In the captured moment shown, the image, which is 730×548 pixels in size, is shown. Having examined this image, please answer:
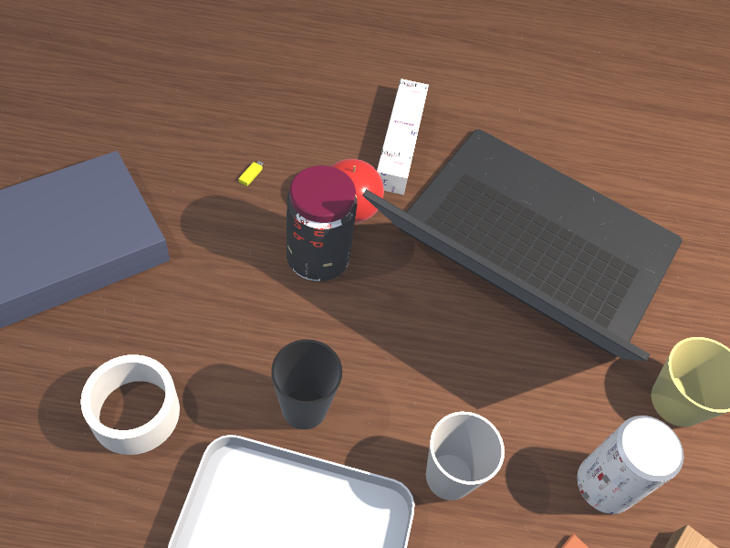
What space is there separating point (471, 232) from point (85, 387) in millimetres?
506

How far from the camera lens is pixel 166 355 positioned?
2.775ft

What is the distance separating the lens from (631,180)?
1.063 metres

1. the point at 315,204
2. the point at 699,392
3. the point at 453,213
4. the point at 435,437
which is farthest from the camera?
the point at 453,213

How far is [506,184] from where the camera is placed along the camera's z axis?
1.020 meters

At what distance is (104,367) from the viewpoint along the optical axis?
2.557ft

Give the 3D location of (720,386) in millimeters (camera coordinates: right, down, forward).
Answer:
(410, 130, 850)

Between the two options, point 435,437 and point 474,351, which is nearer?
point 435,437

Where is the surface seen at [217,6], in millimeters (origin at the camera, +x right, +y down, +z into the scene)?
(-236, -428, 1182)

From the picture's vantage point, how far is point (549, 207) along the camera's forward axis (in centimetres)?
100.5

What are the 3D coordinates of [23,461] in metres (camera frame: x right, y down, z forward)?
(-0.355, 0.195, 0.766)

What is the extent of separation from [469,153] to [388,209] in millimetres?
321

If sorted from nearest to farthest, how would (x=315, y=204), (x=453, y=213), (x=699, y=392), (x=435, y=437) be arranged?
(x=435, y=437)
(x=315, y=204)
(x=699, y=392)
(x=453, y=213)

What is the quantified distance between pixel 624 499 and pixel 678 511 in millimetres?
102

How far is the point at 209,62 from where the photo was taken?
3.647 feet

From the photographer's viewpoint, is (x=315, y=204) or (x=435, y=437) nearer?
(x=435, y=437)

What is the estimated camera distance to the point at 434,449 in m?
0.776

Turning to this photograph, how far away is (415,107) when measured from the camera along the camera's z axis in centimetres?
105.0

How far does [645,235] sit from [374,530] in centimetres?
54.0

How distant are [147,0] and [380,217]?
549 millimetres

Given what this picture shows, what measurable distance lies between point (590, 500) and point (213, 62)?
0.801 m

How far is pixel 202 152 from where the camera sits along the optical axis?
1.014m
